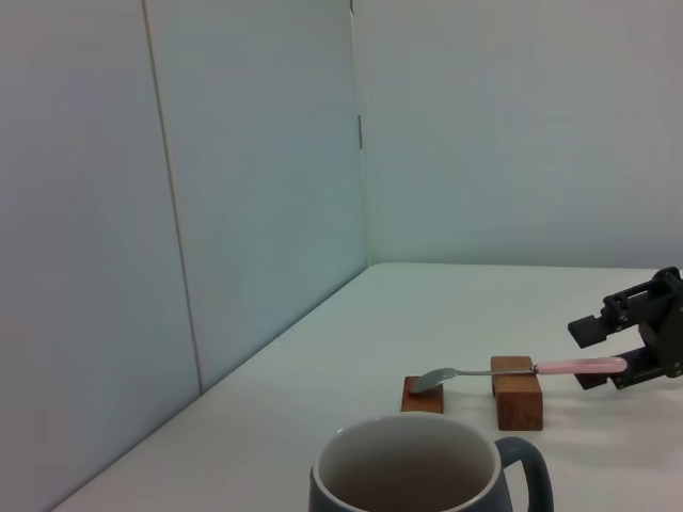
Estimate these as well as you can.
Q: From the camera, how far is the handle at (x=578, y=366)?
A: 45.5 cm
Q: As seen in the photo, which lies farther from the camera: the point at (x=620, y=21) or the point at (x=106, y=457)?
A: the point at (x=620, y=21)
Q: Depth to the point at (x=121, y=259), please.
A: 46.2 cm
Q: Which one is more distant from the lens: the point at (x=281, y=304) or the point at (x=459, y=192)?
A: the point at (x=459, y=192)
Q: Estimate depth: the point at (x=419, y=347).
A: 60.3 cm
